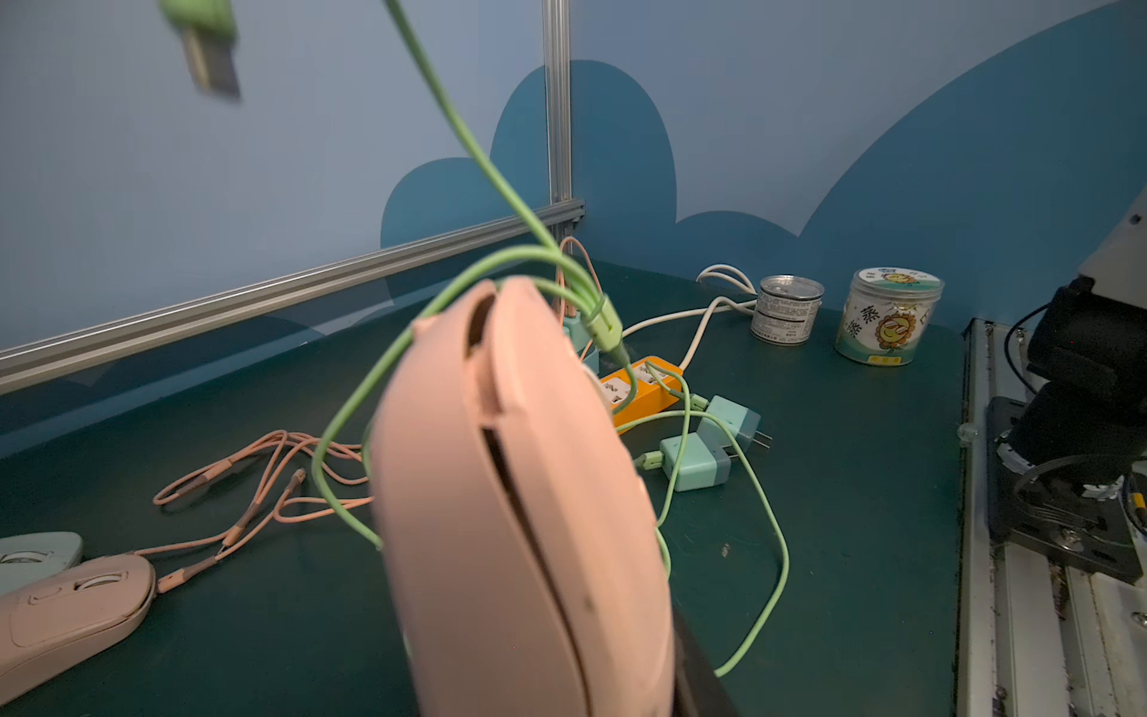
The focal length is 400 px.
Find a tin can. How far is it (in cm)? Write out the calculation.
Location: (790, 294)
Opposite edges: (779, 344), (794, 276)
Apparent size = sqrt((794 - 779)^2 + (344 - 276)^2) = 70 px
Physical size ≈ 8.3 cm
Depth = focal length * physical size / apparent size = 400 * 8.3 / 70 = 47.4 cm
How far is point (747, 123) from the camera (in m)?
0.602
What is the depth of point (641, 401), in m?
0.375
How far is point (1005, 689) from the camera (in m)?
0.210
